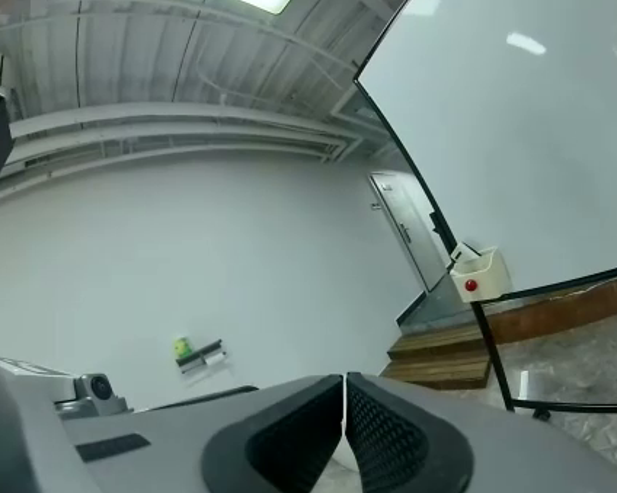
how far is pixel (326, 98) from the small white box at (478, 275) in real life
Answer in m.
2.37
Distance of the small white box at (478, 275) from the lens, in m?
0.44
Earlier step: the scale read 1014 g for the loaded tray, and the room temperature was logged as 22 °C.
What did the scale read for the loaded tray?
1014 g
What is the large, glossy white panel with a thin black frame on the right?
A whiteboard
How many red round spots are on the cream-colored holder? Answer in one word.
One
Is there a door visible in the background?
Yes, there is a door in the background.
